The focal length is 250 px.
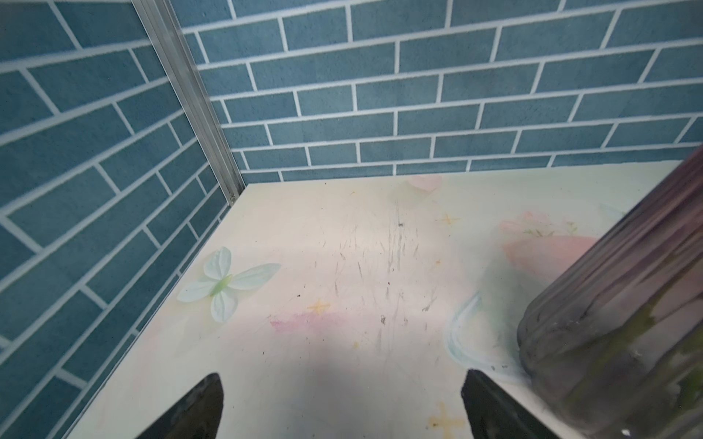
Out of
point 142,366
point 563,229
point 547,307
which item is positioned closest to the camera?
point 547,307

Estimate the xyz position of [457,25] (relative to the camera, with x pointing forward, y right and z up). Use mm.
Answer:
(312, 146, 254)

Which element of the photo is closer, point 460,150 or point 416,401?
point 416,401

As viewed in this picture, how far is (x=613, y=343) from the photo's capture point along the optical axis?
131 mm

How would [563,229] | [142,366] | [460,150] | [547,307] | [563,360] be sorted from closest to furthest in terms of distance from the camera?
[563,360] < [547,307] < [142,366] < [563,229] < [460,150]

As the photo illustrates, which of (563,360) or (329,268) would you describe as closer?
(563,360)

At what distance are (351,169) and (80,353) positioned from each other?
1.405 feet

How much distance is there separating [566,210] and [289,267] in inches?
13.87

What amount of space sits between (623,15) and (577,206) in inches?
8.13

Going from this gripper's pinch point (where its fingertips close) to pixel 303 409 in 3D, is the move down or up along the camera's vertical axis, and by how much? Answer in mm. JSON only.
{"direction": "down", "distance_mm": 71}

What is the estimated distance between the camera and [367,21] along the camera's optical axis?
1.054ft

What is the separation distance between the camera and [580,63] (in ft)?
1.048

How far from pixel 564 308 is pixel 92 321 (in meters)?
0.448

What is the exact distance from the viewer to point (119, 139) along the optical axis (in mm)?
310

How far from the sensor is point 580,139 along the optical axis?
0.374 metres

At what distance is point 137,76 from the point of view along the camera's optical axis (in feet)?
1.092

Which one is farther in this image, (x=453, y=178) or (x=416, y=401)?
(x=453, y=178)

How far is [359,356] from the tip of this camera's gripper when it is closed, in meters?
0.128

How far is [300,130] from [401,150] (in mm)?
178

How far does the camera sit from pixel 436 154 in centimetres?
41.8

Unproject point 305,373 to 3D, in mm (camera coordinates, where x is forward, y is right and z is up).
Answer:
(209, -30, -106)

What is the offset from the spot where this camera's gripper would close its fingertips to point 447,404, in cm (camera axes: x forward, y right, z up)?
(8.5, 7.8, -6.1)

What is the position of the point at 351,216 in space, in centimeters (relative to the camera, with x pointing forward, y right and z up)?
(35.9, 1.4, 3.1)

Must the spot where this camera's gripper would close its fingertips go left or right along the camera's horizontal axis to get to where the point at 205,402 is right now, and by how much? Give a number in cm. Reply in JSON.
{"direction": "left", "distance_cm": 4.3}

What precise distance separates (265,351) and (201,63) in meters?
0.405

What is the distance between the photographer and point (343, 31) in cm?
33.1

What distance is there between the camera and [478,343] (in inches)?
8.17
